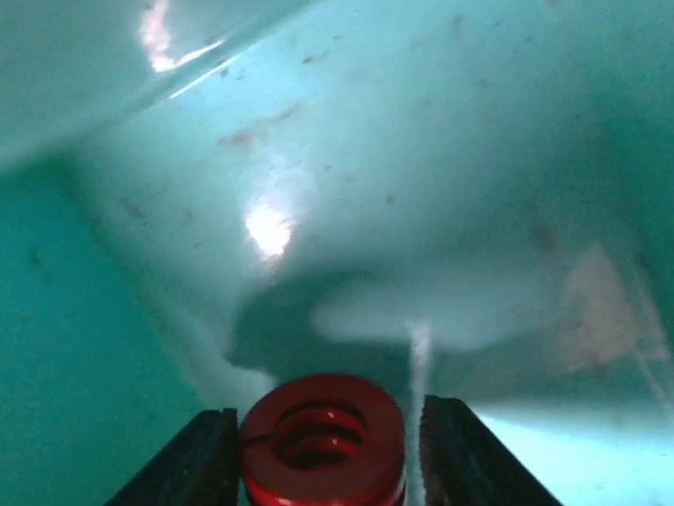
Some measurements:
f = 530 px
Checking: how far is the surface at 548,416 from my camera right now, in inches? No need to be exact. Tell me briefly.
Measured from the camera, the surface at 548,416 is 4 in away.

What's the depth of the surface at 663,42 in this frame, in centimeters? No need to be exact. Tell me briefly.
In this image, the depth of the surface at 663,42 is roughly 7 cm.

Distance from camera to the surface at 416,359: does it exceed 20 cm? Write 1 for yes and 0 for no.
0

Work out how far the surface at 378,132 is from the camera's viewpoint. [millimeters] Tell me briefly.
Measured from the camera, the surface at 378,132 is 84 mm away.

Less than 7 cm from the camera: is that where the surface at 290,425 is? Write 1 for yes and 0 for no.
0

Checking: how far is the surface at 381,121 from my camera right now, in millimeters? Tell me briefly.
Looking through the camera, the surface at 381,121 is about 83 mm away.

